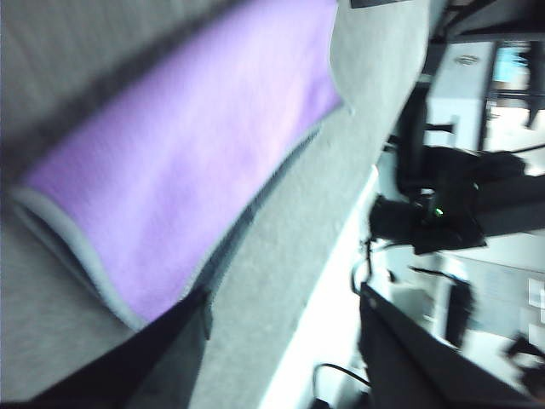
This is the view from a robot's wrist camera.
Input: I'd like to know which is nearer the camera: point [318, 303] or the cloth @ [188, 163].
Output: cloth @ [188, 163]
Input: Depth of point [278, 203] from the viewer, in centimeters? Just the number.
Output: 30.8
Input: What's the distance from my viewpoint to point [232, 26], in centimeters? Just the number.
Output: 20.4
